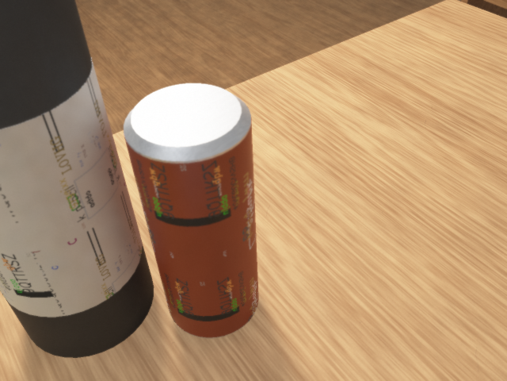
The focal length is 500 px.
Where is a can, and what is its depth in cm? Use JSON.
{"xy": [199, 203], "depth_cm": 20.3}
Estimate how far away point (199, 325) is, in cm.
26.5
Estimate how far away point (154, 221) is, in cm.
22.0
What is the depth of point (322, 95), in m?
0.456
